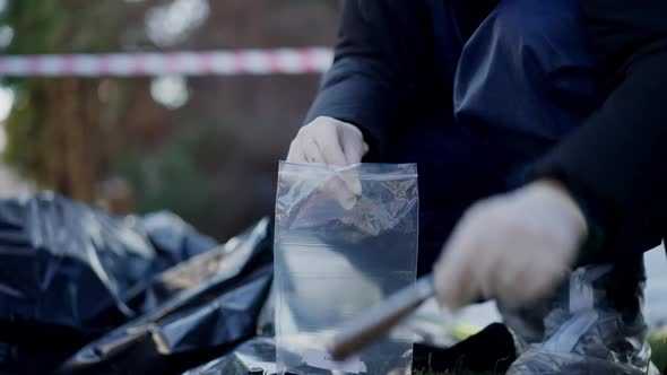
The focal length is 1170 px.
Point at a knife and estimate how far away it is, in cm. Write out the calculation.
Location: (379, 320)
Endpoints: (330, 354), (432, 282)
Size in pixels = √((432 - 330)² + (354 - 282)²) = 125 px
Physical size ≈ 9.7 cm
Distance = focal length × physical size / size in pixels = 1170 × 9.7 / 125 = 90.8 cm
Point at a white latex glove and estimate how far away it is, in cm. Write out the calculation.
Location: (511, 247)
Endpoints: (436, 293), (578, 207)
Size in pixels = √((578 - 436)² + (293 - 207)²) = 166 px
Physical size ≈ 13.0 cm
Distance = focal length × physical size / size in pixels = 1170 × 13.0 / 166 = 91.6 cm
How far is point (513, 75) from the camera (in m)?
1.269
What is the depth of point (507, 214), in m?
0.916
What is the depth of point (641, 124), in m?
1.021
